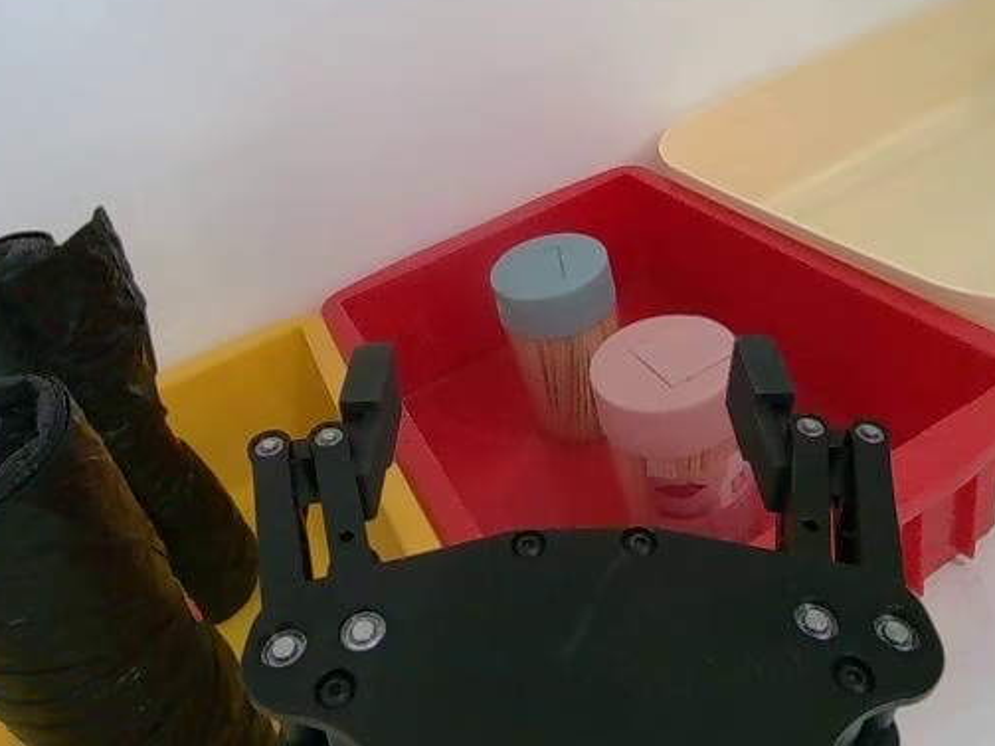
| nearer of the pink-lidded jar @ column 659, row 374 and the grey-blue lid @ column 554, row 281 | the pink-lidded jar |
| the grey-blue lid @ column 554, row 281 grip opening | 4.7 centimetres |
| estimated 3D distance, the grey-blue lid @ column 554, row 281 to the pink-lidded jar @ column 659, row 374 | 7.7 centimetres |
